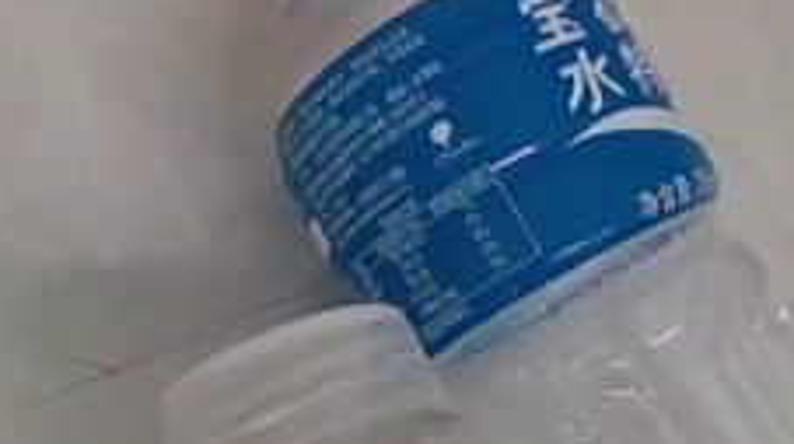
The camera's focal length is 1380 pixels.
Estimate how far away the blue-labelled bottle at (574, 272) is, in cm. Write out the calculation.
Physical size ≈ 5.1 cm
Opposite edges: (441, 361), (715, 180)
Apparent size = √((715 − 441)² + (361 − 180)²) = 328 px
Depth = focal length × physical size / apparent size = 1380 × 5.1 / 328 = 21.5 cm
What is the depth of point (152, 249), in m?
0.235
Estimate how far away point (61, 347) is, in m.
0.221
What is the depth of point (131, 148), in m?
0.242
